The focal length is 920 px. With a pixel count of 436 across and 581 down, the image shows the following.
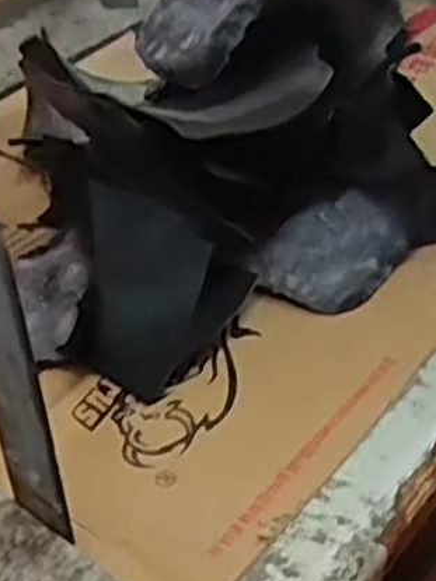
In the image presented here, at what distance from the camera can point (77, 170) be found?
63.6cm

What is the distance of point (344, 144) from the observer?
67.1 centimetres

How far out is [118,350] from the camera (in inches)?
22.58

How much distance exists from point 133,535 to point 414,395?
0.195m

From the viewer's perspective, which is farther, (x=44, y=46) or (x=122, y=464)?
(x=44, y=46)

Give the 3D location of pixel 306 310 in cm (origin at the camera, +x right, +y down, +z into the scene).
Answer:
(5.9, 1.4, 61.3)

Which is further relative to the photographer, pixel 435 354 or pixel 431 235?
pixel 431 235

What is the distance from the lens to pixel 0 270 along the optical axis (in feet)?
1.160

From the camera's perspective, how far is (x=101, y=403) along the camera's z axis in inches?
21.76

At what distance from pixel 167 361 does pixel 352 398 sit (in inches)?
4.60

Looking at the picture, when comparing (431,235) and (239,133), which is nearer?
(239,133)

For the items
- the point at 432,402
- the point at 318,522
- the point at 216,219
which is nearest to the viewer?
the point at 318,522

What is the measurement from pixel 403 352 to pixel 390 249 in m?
0.090

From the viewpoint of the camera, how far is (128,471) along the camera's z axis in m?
0.508

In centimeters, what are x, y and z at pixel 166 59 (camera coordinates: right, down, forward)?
(-3.5, -15.4, 63.7)

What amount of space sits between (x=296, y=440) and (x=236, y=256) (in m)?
0.155

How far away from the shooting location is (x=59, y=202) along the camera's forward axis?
0.657 metres

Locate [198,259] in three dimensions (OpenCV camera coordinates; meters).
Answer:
(-0.013, -0.019, 0.598)

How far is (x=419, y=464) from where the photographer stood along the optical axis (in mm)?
513

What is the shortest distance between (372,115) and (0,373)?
15.06 inches

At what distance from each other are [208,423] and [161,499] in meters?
0.060

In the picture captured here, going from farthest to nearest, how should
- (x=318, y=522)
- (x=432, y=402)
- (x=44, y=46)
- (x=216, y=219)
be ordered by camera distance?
1. (x=44, y=46)
2. (x=216, y=219)
3. (x=432, y=402)
4. (x=318, y=522)

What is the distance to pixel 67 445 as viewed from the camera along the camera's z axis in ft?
1.691
